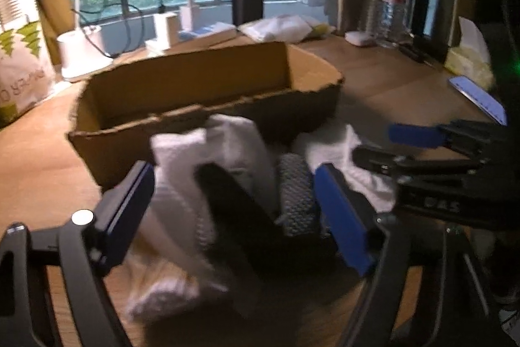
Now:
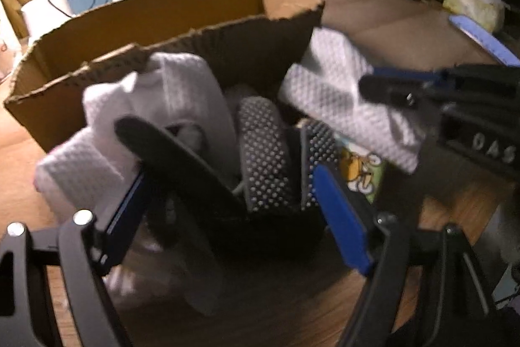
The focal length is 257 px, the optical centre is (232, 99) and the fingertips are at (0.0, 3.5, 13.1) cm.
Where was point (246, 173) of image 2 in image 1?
[285, 209]
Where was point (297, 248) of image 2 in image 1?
[317, 266]
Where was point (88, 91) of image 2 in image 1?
[157, 138]
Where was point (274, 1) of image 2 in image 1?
[300, 69]
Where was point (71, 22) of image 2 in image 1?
[122, 69]
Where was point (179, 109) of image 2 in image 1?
[235, 160]
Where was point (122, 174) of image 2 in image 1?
[190, 206]
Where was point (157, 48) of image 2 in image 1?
[216, 110]
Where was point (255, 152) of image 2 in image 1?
[292, 195]
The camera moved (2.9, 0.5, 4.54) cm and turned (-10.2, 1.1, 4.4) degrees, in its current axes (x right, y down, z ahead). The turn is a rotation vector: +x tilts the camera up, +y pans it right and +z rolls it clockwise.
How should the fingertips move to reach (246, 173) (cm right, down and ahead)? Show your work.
Same point in image 1: (285, 209)
Lens distortion: too large to triangulate
Depth by eye: about 11.7 cm
Right of the camera = (x - centre x) * depth / focal length = (246 - 232) * 11.7 / 257 = 0.6 cm
Down from the camera = (y - centre y) * depth / focal length = (173 - 99) * 11.7 / 257 = 3.4 cm
Offset = (right, down, depth) - fingertips = (0.6, 3.4, 11.7) - (0.0, 3.5, 13.1) = (0.6, -0.1, -1.4) cm
Between the fingers? yes
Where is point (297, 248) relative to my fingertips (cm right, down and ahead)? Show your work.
Same point in image 1: (317, 266)
Lens distortion: too large to triangulate
Depth by eye: about 11.4 cm
Right of the camera: about 3.4 cm
Down from the camera: about 7.7 cm
Offset = (right, down, depth) - fingertips = (3.4, 7.7, 11.4) - (0.0, 3.5, 13.1) = (3.4, 4.2, -1.7) cm
Between the fingers? no
